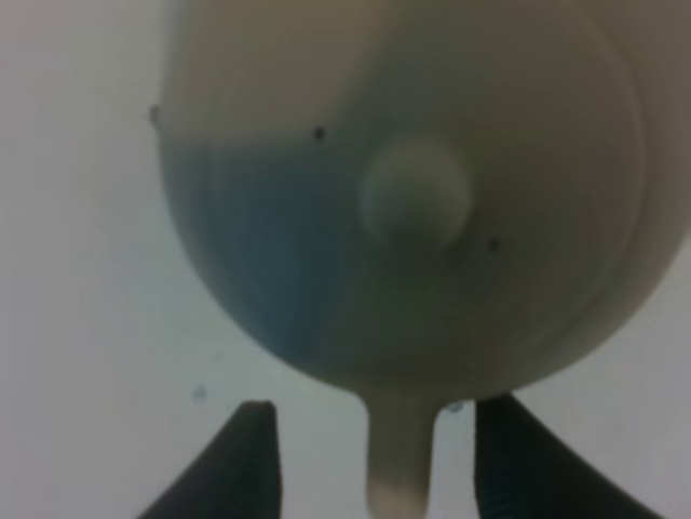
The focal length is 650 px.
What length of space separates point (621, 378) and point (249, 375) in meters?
0.093

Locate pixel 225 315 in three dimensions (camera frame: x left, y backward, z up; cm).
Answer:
(3.0, -16.7, -1.3)

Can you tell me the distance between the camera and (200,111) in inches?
5.81

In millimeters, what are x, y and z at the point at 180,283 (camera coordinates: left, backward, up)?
(41, -166, -5)

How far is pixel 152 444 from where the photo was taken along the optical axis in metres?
0.183

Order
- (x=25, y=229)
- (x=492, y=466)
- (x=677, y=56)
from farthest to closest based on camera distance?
1. (x=25, y=229)
2. (x=677, y=56)
3. (x=492, y=466)

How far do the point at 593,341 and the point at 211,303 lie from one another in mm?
94

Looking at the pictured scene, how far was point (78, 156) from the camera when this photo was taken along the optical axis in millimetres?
158

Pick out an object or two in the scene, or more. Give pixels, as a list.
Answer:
- teapot [420, 196]

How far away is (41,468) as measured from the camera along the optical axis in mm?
191

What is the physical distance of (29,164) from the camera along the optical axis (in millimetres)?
161

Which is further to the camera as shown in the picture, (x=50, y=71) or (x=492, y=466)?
(x=50, y=71)

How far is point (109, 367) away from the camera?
177mm

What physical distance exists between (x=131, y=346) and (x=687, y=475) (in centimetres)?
14.7

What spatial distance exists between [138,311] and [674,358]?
13.3 cm

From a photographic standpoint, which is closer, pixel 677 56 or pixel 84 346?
pixel 677 56

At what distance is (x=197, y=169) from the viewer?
0.152 m

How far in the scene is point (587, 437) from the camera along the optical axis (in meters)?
0.165
